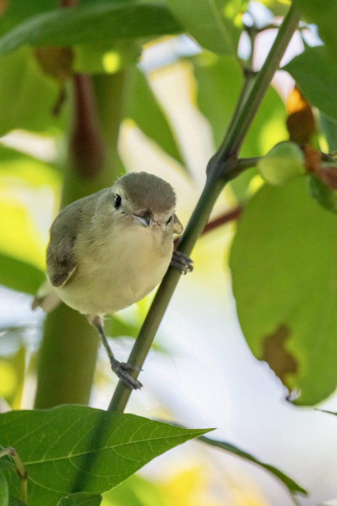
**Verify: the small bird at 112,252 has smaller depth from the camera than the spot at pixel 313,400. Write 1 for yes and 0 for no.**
0

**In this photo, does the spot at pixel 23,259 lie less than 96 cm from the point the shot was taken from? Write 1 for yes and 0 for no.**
1

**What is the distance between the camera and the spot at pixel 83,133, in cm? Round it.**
37 cm or so.

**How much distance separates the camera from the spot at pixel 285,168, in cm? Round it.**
I'd estimate 24 cm.

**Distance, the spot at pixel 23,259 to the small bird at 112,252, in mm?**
It comes to 60 mm.

